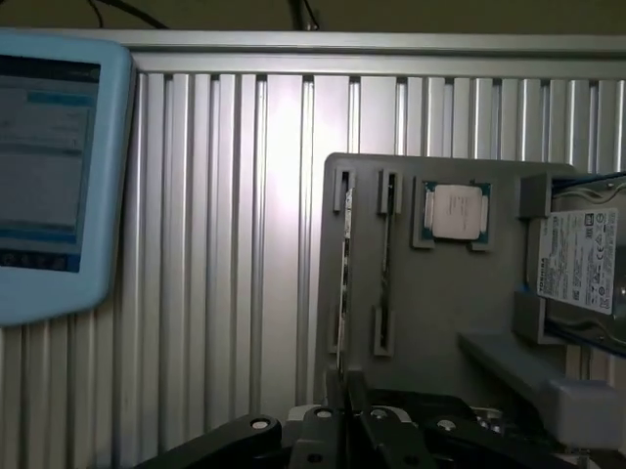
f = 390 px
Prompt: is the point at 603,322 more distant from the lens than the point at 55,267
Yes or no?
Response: no

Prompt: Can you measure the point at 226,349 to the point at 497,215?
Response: 253 mm

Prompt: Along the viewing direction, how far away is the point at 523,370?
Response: 219 mm

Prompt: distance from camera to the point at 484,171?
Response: 316 mm

